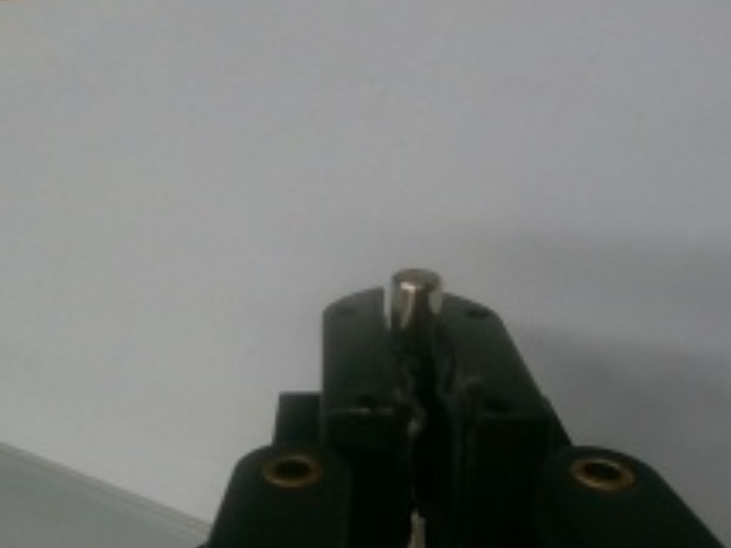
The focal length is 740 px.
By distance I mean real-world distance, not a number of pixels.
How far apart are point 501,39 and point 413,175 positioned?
4.7 cm

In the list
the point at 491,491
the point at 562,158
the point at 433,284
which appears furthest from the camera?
the point at 562,158

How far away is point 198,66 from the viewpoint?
0.793 ft

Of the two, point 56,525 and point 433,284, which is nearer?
point 433,284

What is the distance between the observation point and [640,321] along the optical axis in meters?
0.139

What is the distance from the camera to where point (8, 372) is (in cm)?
19.2

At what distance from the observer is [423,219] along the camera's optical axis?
6.75 inches

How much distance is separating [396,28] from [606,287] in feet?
0.352

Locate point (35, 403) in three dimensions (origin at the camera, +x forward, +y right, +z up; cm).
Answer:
(18.2, -8.4, -3.3)

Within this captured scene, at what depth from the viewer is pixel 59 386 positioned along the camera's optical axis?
0.599 ft

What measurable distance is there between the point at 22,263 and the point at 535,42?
157mm

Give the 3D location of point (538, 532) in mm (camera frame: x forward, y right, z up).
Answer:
(70, 17, -25)

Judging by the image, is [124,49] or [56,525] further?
[124,49]

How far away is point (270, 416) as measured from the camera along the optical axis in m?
0.155

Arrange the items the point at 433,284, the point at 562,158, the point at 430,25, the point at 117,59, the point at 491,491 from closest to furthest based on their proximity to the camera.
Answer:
the point at 491,491, the point at 433,284, the point at 562,158, the point at 430,25, the point at 117,59

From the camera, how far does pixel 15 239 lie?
224 millimetres

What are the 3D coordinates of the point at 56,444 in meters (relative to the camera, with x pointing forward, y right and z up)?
(0.172, -0.074, -0.041)

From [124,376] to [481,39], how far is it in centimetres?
12.6

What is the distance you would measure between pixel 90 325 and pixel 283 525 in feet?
0.472

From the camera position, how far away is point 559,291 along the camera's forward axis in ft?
0.489

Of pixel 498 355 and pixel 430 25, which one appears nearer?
pixel 498 355

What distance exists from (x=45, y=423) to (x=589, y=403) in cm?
12.7

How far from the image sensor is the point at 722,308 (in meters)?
0.135
